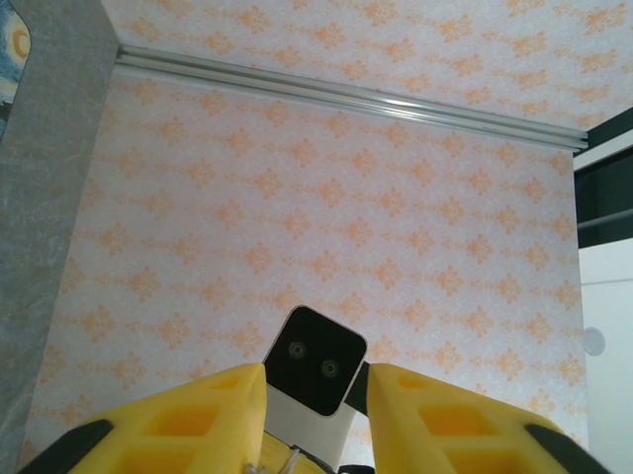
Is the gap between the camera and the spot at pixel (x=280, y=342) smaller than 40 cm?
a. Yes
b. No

a.

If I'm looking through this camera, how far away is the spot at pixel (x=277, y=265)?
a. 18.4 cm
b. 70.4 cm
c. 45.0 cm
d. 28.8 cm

b.

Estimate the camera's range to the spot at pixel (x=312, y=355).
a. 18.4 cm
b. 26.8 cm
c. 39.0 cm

a.

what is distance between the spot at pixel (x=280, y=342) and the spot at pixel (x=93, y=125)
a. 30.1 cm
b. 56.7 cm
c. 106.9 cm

b.

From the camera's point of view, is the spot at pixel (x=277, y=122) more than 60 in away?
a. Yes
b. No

b.

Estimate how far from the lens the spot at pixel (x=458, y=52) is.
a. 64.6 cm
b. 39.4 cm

a.

